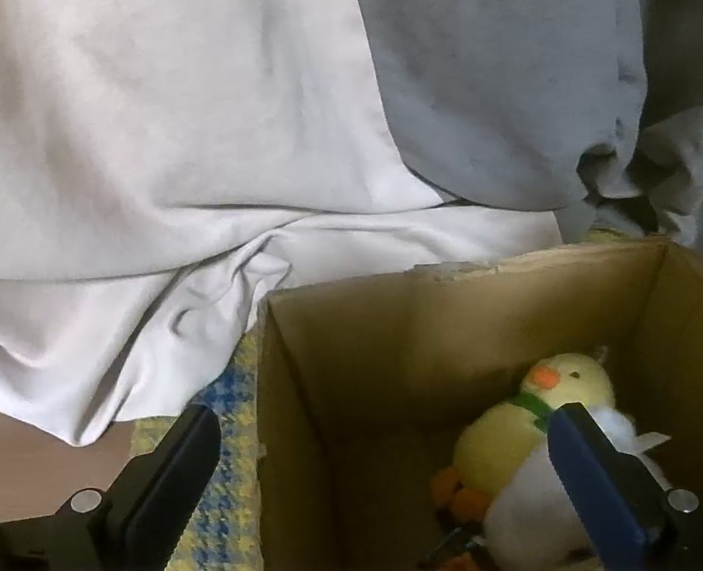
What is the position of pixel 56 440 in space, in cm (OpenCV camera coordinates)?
(-28.0, 14.4, 34.2)

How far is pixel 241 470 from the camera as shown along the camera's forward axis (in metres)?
0.308

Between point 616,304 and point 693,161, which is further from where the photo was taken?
point 693,161

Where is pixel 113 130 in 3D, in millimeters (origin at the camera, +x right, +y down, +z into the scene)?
(-165, -105, 266)

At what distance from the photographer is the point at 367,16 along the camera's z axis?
0.301 meters

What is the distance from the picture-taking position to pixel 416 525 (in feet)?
0.838

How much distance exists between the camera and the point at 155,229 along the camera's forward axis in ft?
1.057

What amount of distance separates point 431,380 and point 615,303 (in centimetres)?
12.2

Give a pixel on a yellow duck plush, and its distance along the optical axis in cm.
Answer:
(529, 411), 23.2 cm

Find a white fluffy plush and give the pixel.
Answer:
(536, 521)

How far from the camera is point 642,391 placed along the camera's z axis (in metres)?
0.258

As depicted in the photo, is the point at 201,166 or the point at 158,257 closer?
the point at 201,166

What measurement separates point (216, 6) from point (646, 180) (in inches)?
16.20

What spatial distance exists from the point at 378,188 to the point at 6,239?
0.973ft

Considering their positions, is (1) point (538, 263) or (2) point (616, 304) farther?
(2) point (616, 304)

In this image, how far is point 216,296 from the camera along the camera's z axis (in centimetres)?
38.8

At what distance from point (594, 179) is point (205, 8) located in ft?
1.210

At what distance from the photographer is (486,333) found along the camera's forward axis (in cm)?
24.2

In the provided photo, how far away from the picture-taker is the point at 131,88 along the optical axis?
246mm
